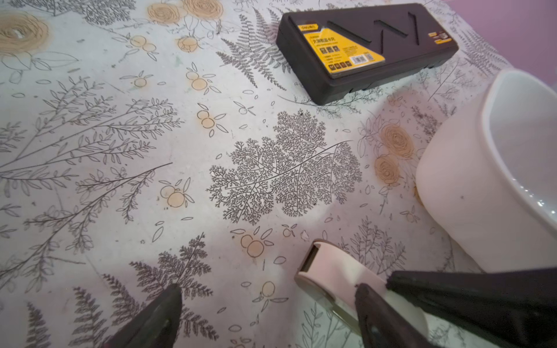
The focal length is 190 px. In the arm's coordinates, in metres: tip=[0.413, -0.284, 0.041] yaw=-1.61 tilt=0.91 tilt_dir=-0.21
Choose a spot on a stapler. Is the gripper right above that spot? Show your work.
Stapler: pixel (331, 270)
Where the gripper would land: (258, 291)
Offset right in the picture ≈ 0.036 m
Offset up in the picture ≈ 0.010 m
Picture right, in the arm's axes = (cos(yaw), sin(yaw)) = (cos(-1.61), sin(-1.61)) = (-0.039, -0.999)
Picture up, in the arm's axes = (-sin(yaw), cos(yaw)) = (0.999, -0.039)
Move = offset right · picture right + offset up · picture up = 0.036 · (-0.039, -0.999) + 0.010 · (0.999, -0.039) = (0.009, -0.036) m
New position = tip + move = (0.413, -0.284) + (0.009, -0.036) = (0.422, -0.320) m
Length of the move = √(0.009² + (-0.036)²) = 0.037 m
Lined up (within 0.02 m)? 0.037 ≥ 0.02, so no
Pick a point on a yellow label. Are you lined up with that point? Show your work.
Yellow label: pixel (361, 48)
Where the gripper would land: (258, 291)
Offset right in the picture ≈ 0.098 m
Offset up in the picture ≈ 0.205 m
Picture right, in the arm's axes = (cos(yaw), sin(yaw)) = (cos(-1.61), sin(-1.61)) = (-0.039, -0.999)
Picture up, in the arm's axes = (-sin(yaw), cos(yaw)) = (0.999, -0.039)
Move = offset right · picture right + offset up · picture up = 0.098 · (-0.039, -0.999) + 0.205 · (0.999, -0.039) = (0.201, -0.106) m
New position = tip + move = (0.413, -0.284) + (0.201, -0.106) = (0.614, -0.390) m
Length of the move = √(0.201² + (-0.106)²) = 0.227 m
Lined up (within 0.02 m)? 0.227 ≥ 0.02, so no
